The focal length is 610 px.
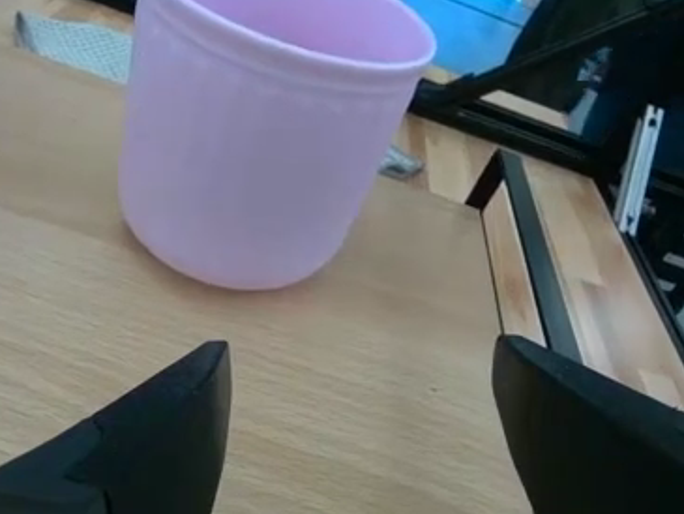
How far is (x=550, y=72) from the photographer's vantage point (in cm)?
71.7

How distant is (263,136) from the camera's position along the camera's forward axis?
160 mm

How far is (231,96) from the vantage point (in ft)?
0.50

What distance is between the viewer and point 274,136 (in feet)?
0.53

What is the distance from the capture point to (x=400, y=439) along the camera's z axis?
0.18 metres

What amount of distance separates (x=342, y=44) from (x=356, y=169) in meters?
0.06

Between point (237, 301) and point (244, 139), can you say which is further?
point (237, 301)

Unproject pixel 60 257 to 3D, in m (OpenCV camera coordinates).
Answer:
(-0.090, 0.000, 0.189)

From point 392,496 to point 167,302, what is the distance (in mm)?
90

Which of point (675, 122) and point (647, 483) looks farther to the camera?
point (675, 122)

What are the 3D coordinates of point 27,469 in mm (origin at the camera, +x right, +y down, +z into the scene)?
(-32, 22, 59)

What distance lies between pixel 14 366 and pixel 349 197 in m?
0.11

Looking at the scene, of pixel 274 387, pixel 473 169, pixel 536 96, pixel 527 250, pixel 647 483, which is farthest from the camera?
pixel 536 96

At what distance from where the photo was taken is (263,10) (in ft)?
0.68

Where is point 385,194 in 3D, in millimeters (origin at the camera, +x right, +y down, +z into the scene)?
(20, -30, 291)

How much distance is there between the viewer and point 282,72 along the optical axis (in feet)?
0.48

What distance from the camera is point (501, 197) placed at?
311 mm

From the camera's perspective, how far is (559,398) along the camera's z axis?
8.5 centimetres

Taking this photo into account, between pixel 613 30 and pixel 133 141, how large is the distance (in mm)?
661

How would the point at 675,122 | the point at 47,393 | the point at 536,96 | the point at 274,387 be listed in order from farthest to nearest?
the point at 536,96
the point at 675,122
the point at 274,387
the point at 47,393

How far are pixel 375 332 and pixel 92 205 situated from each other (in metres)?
0.11

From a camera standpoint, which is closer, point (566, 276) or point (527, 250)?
point (527, 250)
